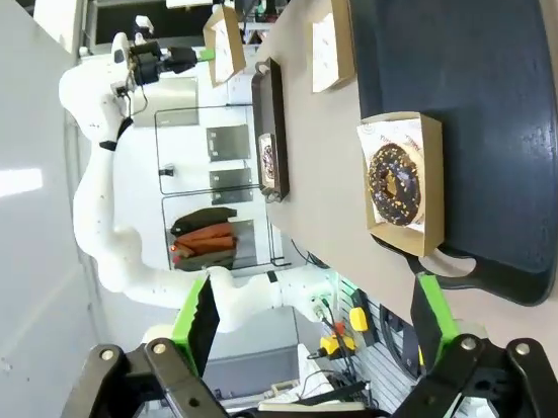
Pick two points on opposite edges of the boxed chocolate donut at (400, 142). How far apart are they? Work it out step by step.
Actual size ≈ 15.2 cm
Edges: (398, 112), (405, 251)
Apparent size = sqrt((405 - 398)^2 + (251 - 112)^2) = 139 px
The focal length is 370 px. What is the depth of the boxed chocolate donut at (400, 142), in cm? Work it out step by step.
Depth = focal length * actual size / apparent size = 370 * 15.2 / 139 = 40.5 cm
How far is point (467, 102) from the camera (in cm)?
31.4
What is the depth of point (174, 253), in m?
4.022
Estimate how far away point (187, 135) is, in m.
4.301
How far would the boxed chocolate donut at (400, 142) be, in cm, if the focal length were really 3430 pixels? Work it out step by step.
Depth = focal length * actual size / apparent size = 3430 * 15.2 / 139 = 375.1 cm
